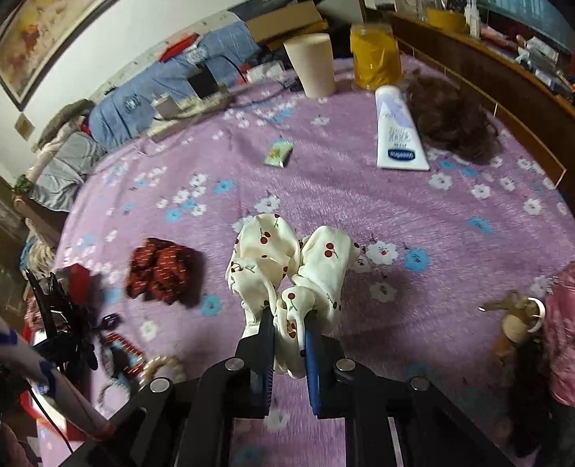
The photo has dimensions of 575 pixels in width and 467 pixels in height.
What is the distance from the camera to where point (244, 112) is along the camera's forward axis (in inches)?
15.86

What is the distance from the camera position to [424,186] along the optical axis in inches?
8.71

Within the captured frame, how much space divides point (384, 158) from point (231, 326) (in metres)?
0.232

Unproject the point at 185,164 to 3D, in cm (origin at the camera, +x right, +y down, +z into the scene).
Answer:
(-16.6, -11.5, 36.5)

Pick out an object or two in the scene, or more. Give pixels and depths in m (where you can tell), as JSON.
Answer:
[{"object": "yellow jar", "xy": [373, 56], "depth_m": 0.284}, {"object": "cream cherry-print scrunchie", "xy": [290, 262], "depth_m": 0.129}, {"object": "brown hairpiece", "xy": [455, 119], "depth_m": 0.206}, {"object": "beaded bracelet", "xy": [163, 367]}, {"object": "white lotion tube", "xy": [397, 127], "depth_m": 0.257}, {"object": "beige cup", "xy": [312, 66], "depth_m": 0.317}]

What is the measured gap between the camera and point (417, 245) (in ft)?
0.629

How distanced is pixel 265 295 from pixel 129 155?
0.583m

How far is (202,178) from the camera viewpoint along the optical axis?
1.070 feet

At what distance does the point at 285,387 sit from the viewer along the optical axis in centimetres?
15.9

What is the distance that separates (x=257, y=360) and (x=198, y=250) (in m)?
0.200

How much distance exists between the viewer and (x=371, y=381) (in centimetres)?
6.5

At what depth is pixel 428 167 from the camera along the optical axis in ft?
0.747

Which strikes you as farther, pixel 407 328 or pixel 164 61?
pixel 164 61

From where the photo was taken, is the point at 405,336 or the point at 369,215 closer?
the point at 405,336

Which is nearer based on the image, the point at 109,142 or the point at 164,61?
the point at 164,61

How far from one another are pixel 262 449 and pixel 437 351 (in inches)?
6.09

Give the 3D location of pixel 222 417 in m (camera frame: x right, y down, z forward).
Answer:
(-0.017, 0.048, 0.049)

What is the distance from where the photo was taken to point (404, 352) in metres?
0.149
